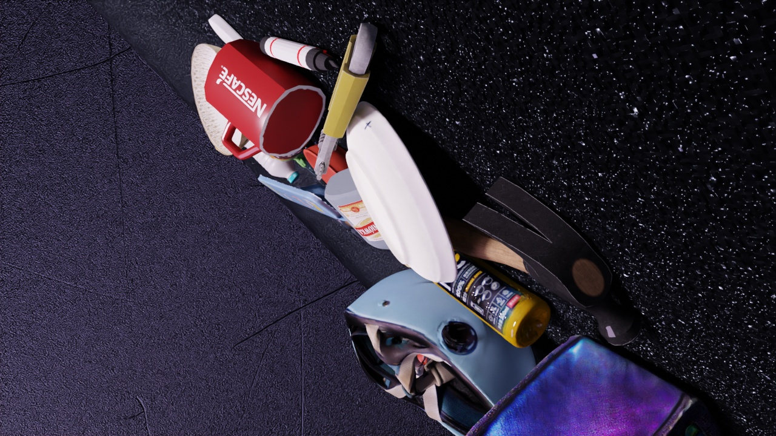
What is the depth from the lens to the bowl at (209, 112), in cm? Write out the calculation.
Edges: (199, 44), (231, 155)
Physical size across the line of sight: about 15.3 cm
Apparent size = sqrt((231 - 199)^2 + (155 - 44)^2) = 116 px
Focal length: about 560 px
Depth = focal length * physical size / apparent size = 560 * 15.3 / 116 = 73.9 cm
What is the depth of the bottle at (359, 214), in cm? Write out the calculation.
Edges: (343, 170), (383, 249)
Physical size across the line of sight: about 10.9 cm
Apparent size = sqrt((383 - 343)^2 + (249 - 170)^2) = 89 px
Depth = focal length * physical size / apparent size = 560 * 10.9 / 89 = 68.6 cm
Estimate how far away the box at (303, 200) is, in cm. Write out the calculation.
Edges: (258, 179), (339, 213)
Physical size across the line of sight: about 13.9 cm
Apparent size = sqrt((339 - 258)^2 + (213 - 179)^2) = 88 px
Depth = focal length * physical size / apparent size = 560 * 13.9 / 88 = 88.5 cm
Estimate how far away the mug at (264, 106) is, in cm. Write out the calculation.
Edges: (214, 57), (313, 134)
Physical size across the line of sight: about 13.2 cm
Apparent size = sqrt((313 - 214)^2 + (134 - 57)^2) = 125 px
Depth = focal length * physical size / apparent size = 560 * 13.2 / 125 = 59.1 cm
